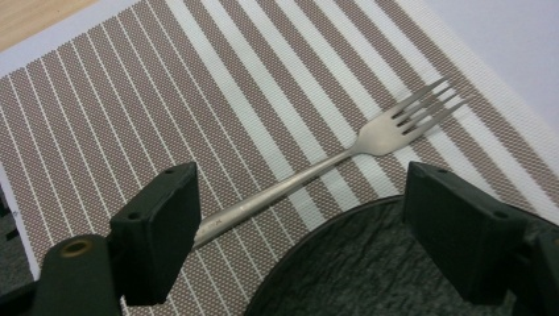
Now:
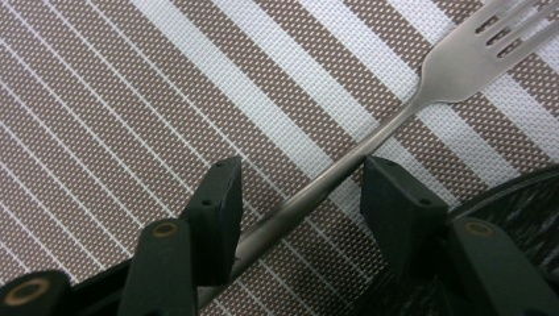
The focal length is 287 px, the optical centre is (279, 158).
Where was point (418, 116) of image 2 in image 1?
[353, 159]
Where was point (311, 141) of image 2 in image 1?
[285, 160]
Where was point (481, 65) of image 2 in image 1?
[394, 137]
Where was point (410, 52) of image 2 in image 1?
[355, 122]
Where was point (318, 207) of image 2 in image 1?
[279, 202]
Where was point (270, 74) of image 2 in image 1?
[271, 117]
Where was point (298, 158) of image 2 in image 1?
[275, 169]
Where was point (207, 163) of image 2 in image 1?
[218, 160]
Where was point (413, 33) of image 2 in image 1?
[358, 112]
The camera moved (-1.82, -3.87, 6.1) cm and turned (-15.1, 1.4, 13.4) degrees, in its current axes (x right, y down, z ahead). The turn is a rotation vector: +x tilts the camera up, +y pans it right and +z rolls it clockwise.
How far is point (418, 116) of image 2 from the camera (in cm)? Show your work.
Match in image 1: (353, 159)
Lens distortion: small
Corrected for the turn = (353, 159) rotated by (15.1, -1.4, -13.4) degrees = (338, 65)
Parallax in x = 338 - 418 = -80 px
Pixels from centre = 338 - 279 = 59 px
Depth = (focal length * move right - pixels from centre * move ahead) / parallax = (287 * (-1.82) - 59 * 6.1) / (-80) = (-522.34 - 359.9) / (-80) = -882.24 / (-80) = 11.0 cm
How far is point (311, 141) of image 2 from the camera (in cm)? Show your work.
Match in image 1: (285, 160)
Lens distortion: small
Corrected for the turn = (285, 160) rotated by (15.1, -1.4, -13.4) degrees = (269, 83)
Parallax in y = 83 - 141 = -58 px
Pixels from centre = 83 - 158 = -75 px
Depth = (focal length * move down - pixels from centre * move ahead) / parallax = (287 * (-3.87) - (-75) * 6.1) / (-58) = (-1110.69 - (-457.5)) / (-58) = -653.19 / (-58) = 11.3 cm
